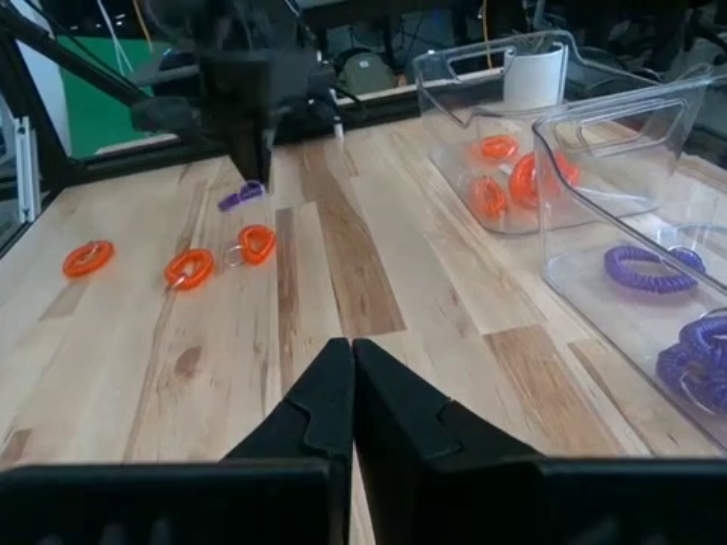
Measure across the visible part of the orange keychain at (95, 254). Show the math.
True size ≈ 5.4 cm
Edges: (64, 270), (113, 246)
Apparent size = √((113 − 64)² + (270 − 246)²) = 55 px
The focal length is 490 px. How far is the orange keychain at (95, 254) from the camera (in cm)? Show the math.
Distance from the camera = focal length × true size / apparent size = 490 × 5.4 / 55 = 48.1 cm
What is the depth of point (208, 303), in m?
0.41
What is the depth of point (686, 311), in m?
0.30
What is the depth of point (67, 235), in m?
0.60
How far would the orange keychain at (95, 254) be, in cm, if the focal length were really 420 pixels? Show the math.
Distance from the camera = focal length × true size / apparent size = 420 × 5.4 / 55 = 41.2 cm
